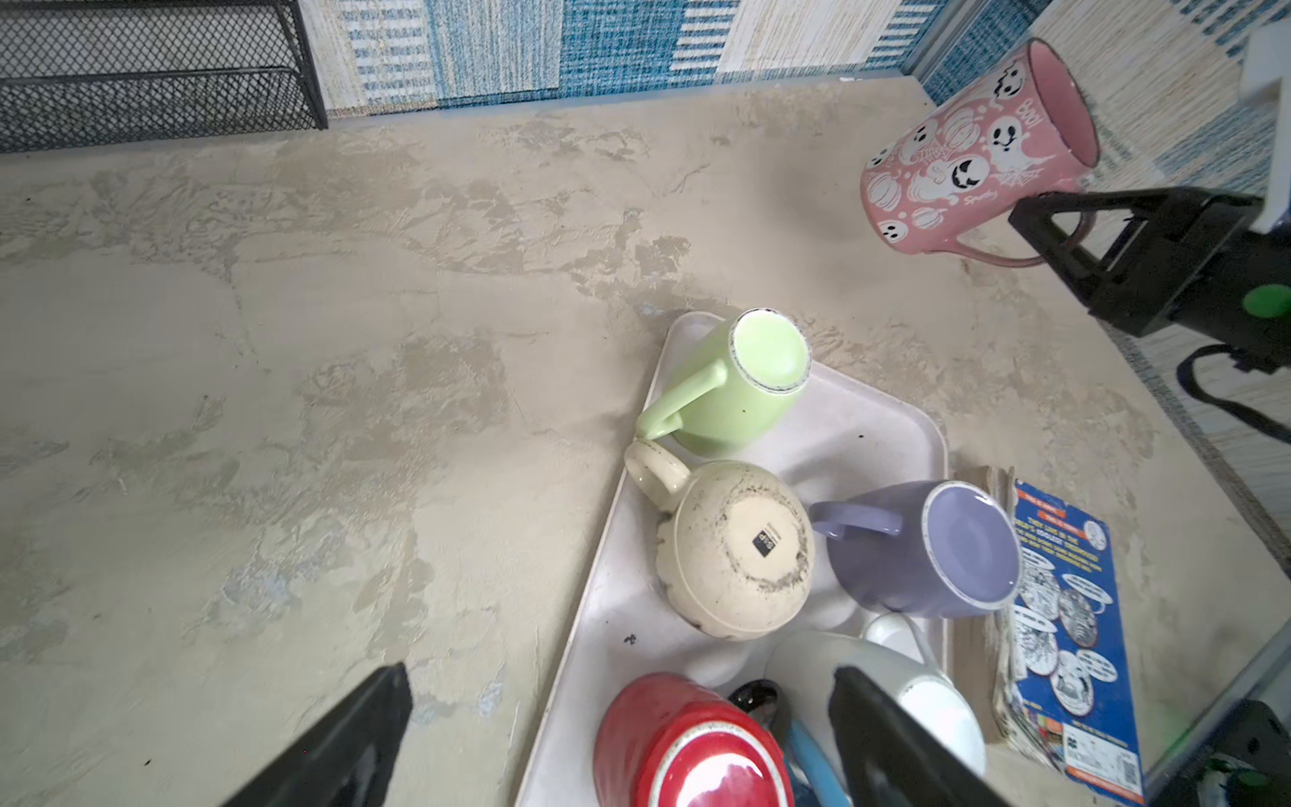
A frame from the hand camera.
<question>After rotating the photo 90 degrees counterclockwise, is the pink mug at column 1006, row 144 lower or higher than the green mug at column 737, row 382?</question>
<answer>higher</answer>
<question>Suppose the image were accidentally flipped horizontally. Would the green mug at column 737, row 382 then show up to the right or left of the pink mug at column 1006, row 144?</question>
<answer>right</answer>
